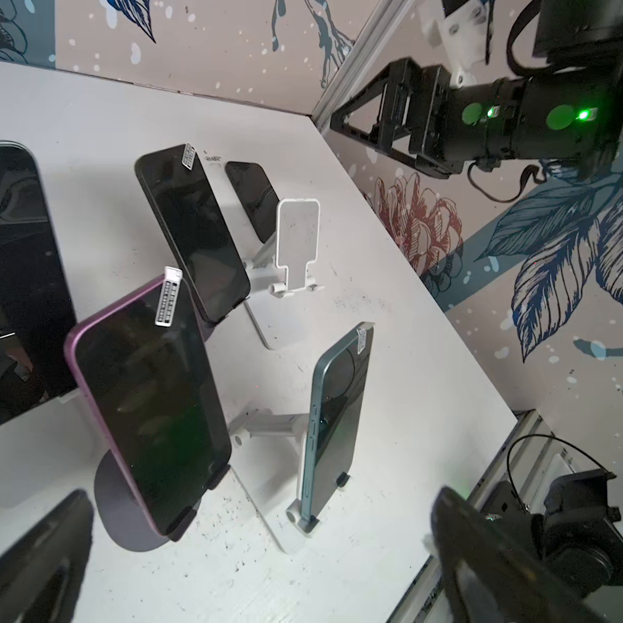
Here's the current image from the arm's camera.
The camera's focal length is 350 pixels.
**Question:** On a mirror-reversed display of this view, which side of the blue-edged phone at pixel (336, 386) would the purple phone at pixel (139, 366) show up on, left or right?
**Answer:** right

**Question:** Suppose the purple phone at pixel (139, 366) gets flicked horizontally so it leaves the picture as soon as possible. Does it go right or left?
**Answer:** left

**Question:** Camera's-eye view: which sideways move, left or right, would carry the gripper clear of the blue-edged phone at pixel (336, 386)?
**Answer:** left

